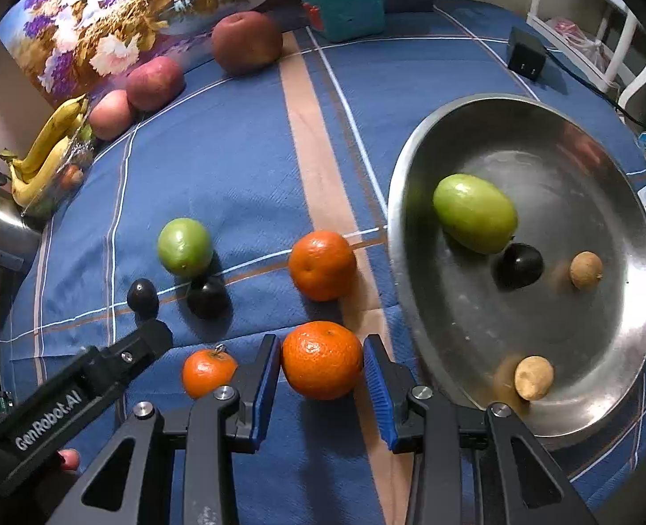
Of the spot at pixel [179, 82] and the spot at pixel [126, 303], which has the smaller depth?
the spot at pixel [126, 303]
What's the distance to the spot at pixel [511, 241] from the camera position?
about 14.4 cm
Please report the distance between the lens and the spot at pixel [271, 191].
about 17.8 cm
